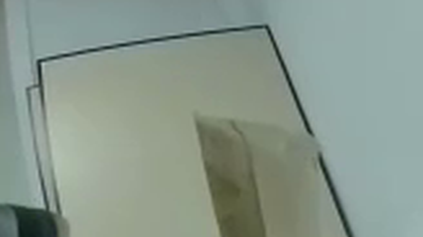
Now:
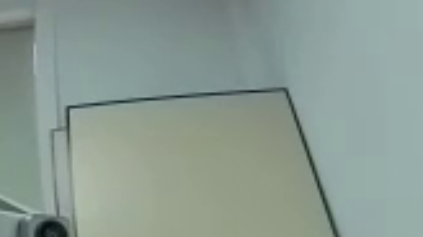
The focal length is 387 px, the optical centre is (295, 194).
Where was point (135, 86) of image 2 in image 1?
[110, 35]
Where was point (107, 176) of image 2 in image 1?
[83, 127]
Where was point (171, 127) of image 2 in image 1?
[147, 72]
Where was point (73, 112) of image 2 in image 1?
[44, 65]
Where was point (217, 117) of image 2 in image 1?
[195, 58]
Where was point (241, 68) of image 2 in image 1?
[220, 9]
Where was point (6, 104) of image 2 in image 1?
out of view
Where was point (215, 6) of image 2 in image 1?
out of view
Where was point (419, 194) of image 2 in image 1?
[407, 121]
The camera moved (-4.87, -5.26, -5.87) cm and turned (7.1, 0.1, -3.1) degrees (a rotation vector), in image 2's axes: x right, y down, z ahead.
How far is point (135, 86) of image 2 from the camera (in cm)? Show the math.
Same point in image 1: (110, 35)
Lens distortion: too large to triangulate
Depth by eye ≈ 177.2 cm
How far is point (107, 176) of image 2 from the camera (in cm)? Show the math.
Same point in image 1: (83, 127)
Lens distortion: too large to triangulate
Depth by eye ≈ 131.0 cm
